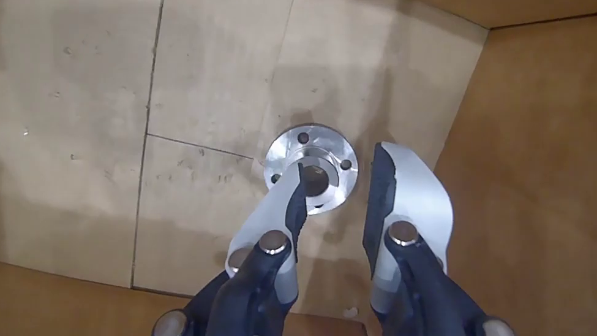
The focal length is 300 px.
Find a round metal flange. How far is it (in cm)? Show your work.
Pixel: (332, 143)
Opposite edges: (272, 142), (353, 189)
Apparent size = √((353 − 272)² + (189 − 142)²) = 94 px
Physical size ≈ 5.5 cm
Depth = focal length × physical size ÷ apparent size = 300 × 5.5 ÷ 94 = 17.6 cm
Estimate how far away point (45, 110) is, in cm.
15.3
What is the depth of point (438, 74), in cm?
17.5
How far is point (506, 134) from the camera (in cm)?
13.9
